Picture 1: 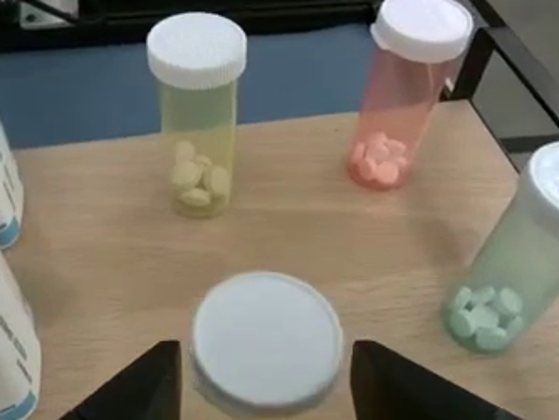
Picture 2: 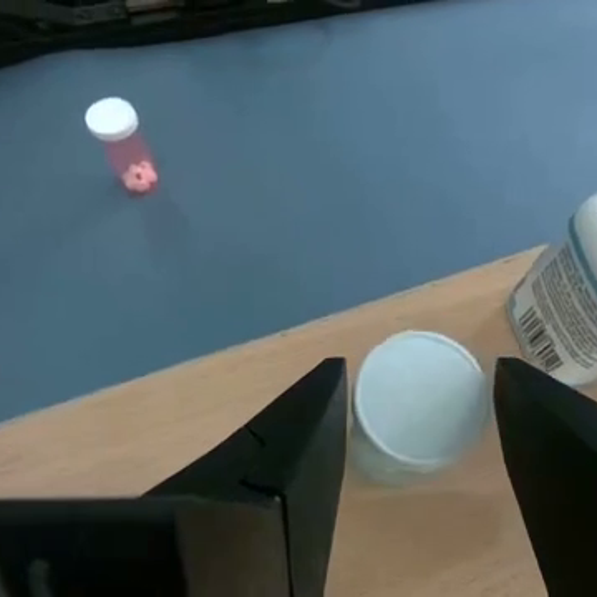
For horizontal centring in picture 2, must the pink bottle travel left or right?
Right.
